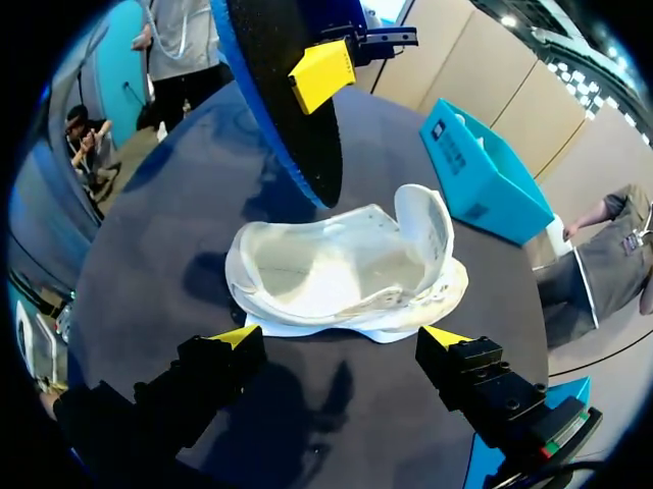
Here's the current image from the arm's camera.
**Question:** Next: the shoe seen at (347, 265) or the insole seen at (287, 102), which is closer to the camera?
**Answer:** The nearer one is the insole.

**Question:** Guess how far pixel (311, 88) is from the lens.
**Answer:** Close to 6.7 cm.

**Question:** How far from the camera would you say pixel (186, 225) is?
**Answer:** Around 23.7 cm.

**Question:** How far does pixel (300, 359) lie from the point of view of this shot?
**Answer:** It's about 20.6 cm away.

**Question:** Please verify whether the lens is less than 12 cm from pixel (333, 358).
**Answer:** no

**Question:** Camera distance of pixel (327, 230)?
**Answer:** That's 18.9 cm.

